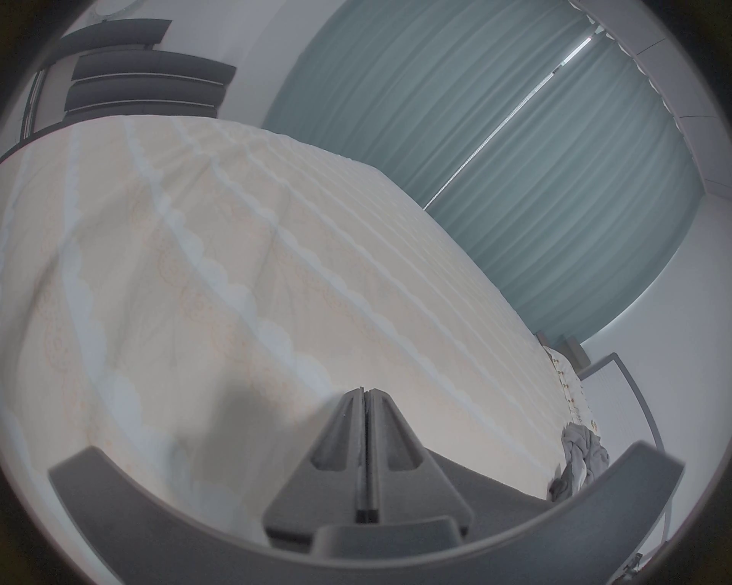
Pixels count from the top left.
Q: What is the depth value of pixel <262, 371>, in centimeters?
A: The depth is 9.0 centimeters.
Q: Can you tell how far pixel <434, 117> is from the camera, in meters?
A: It's 0.979 meters away.
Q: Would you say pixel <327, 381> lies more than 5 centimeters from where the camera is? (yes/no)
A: Yes.
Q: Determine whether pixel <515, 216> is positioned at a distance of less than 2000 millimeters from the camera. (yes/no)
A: Yes.
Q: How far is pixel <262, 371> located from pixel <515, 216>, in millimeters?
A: ~1486 millimeters
